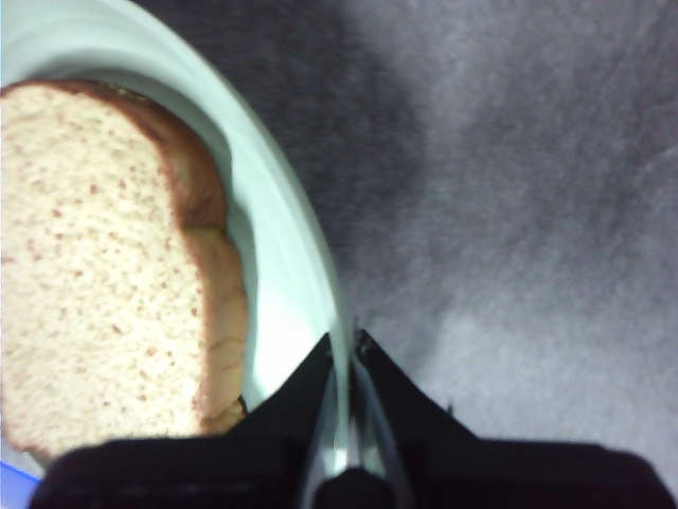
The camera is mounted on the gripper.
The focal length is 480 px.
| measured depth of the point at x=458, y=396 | 0.146 m |
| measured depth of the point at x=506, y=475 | 0.054 m |
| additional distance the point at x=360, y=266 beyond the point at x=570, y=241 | 0.023 m |
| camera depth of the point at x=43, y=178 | 0.150 m |
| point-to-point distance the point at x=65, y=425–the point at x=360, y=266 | 0.130 m |
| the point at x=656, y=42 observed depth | 0.104 m |
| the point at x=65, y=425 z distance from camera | 0.179 m |
